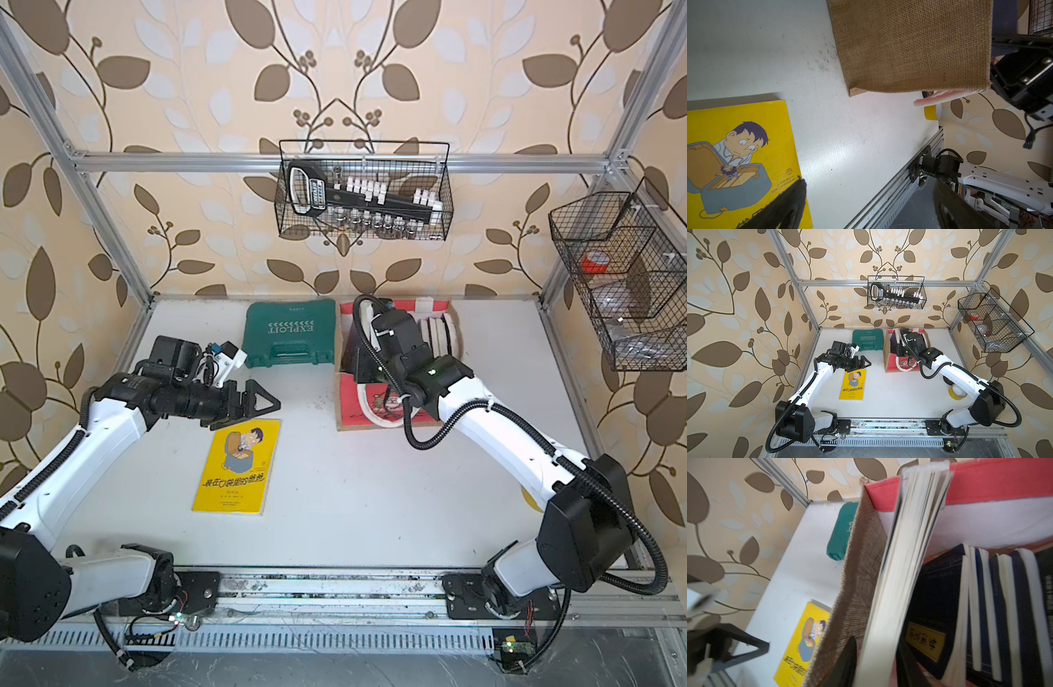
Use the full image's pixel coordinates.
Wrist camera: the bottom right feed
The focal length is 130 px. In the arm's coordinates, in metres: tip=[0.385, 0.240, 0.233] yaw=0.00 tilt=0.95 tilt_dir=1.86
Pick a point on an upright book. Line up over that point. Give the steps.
Upright book: pixel (911, 537)
Going straight down, the gripper lands at: (873, 643)
Offset right in the image ≈ 0.036 m
Offset up in the image ≈ 0.059 m
Image right, in the arm's axes = (cos(yaw), sin(yaw)) = (cos(0.00), sin(0.00)) = (1.000, 0.000)
Image up, in the arm's axes = (-sin(yaw), cos(yaw)) = (0.000, 1.000)
Move = offset right × image right + offset up × image up = 0.036 × (1.000, 0.000) + 0.059 × (0.000, 1.000) = (0.036, 0.059) m
Goal = tip + move = (0.385, 0.240) + (0.036, 0.059) = (0.421, 0.299) m
Distance to move = √(0.036² + 0.059²) = 0.069 m
Lined up to begin with (within 0.02 m)? 0.069 ≥ 0.02, so no
